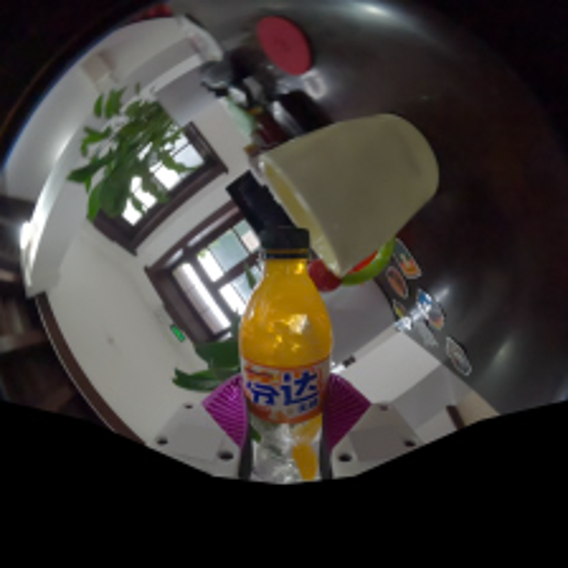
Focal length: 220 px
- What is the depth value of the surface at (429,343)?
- 29.7 centimeters
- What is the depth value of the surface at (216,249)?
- 369.9 centimeters
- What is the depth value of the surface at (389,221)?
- 10.9 centimeters
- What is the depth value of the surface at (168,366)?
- 299.3 centimeters
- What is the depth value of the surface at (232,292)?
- 386.4 centimeters
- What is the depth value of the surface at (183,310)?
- 361.0 centimeters
